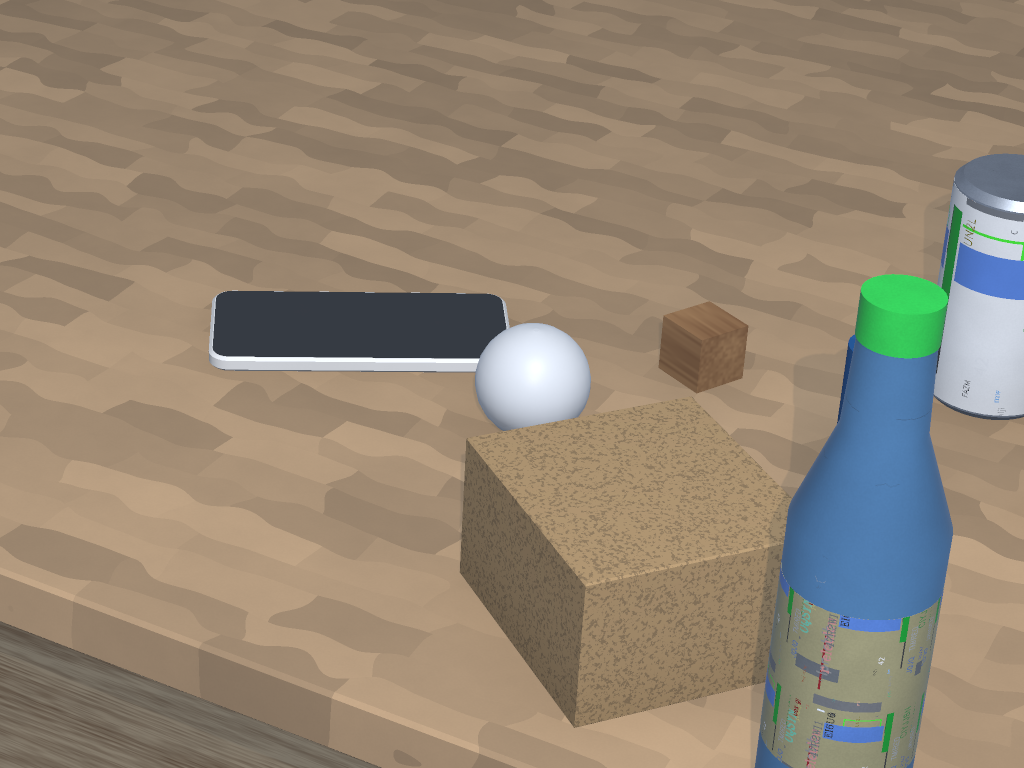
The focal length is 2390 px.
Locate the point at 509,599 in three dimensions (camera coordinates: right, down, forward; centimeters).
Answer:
(-0.1, 9.2, 101.9)

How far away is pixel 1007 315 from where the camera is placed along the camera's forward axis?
1181 millimetres

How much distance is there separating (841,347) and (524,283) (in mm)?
179

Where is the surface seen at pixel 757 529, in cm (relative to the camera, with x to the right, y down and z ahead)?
(10.1, 6.0, 98.3)

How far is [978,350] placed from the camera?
1.20 m

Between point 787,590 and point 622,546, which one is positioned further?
point 622,546

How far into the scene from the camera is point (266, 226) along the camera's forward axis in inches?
53.73

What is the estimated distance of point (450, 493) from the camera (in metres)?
1.13

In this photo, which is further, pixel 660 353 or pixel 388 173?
pixel 388 173

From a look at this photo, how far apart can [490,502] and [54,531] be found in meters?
0.21

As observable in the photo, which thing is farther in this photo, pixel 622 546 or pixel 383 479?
pixel 383 479

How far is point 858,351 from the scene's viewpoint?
0.83m

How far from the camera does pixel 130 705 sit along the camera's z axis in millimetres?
2079

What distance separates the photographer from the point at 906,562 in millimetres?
845

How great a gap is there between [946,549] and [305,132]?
0.72 meters

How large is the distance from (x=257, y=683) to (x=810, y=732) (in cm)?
25.0

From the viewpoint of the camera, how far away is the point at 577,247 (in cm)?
136.2
